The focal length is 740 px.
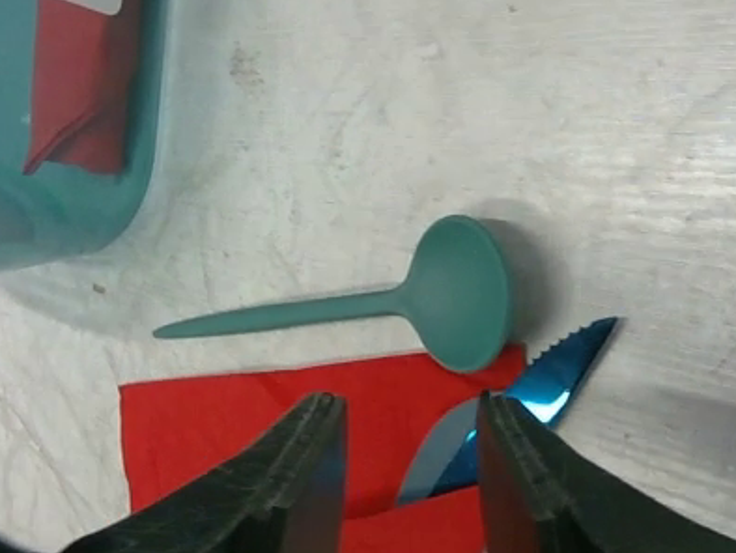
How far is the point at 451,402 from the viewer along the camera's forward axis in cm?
20.9

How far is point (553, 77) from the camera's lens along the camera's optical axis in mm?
185

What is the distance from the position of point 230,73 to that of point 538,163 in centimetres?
13.0

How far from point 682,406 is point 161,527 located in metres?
0.130

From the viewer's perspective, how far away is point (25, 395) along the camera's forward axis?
15.26 inches

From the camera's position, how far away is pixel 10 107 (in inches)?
9.69

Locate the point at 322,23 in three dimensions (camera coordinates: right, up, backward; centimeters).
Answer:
(-1.4, 8.0, -23.8)

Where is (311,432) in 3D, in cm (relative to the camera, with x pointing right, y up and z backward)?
(-0.9, -2.6, -12.0)

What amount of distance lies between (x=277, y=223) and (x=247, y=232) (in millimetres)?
16

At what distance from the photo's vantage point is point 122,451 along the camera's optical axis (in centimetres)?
32.8

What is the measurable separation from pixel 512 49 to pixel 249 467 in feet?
0.450

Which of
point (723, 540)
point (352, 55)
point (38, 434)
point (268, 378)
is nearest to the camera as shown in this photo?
point (723, 540)

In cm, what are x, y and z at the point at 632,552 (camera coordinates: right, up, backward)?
(2.5, -2.6, -6.7)

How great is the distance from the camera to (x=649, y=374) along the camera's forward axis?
17.2 cm

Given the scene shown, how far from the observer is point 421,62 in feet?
0.699

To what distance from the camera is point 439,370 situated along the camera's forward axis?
21.1 cm

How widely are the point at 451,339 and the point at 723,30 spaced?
9.7 cm

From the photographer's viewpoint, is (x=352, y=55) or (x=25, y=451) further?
(x=25, y=451)

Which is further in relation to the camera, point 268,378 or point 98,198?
point 98,198

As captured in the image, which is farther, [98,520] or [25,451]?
[25,451]

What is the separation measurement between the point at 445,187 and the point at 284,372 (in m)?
0.090

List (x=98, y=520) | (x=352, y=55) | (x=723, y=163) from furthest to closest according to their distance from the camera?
(x=98, y=520), (x=352, y=55), (x=723, y=163)

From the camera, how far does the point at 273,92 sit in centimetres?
25.4
